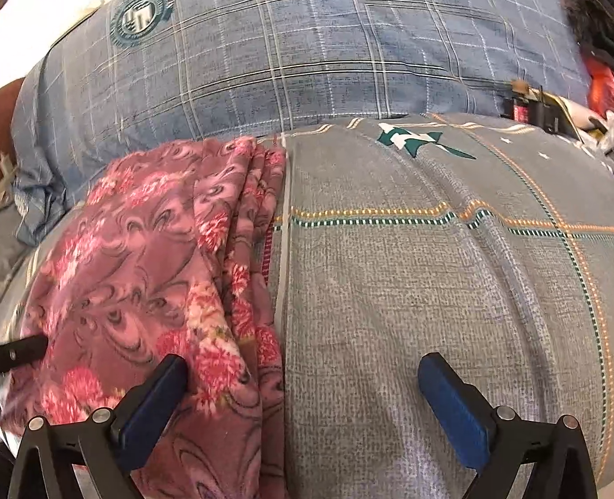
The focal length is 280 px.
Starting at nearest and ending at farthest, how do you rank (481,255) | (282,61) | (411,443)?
(411,443) → (481,255) → (282,61)

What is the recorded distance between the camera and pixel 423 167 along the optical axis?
0.189m

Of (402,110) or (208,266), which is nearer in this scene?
(208,266)

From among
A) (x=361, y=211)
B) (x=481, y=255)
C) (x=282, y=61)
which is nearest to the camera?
(x=481, y=255)

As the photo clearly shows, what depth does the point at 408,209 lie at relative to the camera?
157mm

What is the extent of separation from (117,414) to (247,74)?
1.482 feet

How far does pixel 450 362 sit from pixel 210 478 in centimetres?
10.0

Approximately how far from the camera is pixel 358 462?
0.075 meters

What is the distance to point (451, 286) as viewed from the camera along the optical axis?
4.49 inches

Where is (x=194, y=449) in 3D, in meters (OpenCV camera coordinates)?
(-0.039, 0.069, 0.071)

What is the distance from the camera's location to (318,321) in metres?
0.115

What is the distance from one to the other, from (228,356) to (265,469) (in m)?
0.045

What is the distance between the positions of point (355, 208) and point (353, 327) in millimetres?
81

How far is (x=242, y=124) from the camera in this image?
1.329 ft

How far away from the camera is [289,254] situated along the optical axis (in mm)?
147

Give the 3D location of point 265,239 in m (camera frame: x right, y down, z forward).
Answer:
(-0.024, -0.006, 0.159)

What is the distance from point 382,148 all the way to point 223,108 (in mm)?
295

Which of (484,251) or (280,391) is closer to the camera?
(280,391)

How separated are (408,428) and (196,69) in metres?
0.513

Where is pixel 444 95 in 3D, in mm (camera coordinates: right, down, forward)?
(220, -253, 353)

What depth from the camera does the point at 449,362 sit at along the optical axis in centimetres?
9.1

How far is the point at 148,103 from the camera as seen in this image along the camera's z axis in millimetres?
379

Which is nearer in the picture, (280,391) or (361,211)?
(280,391)
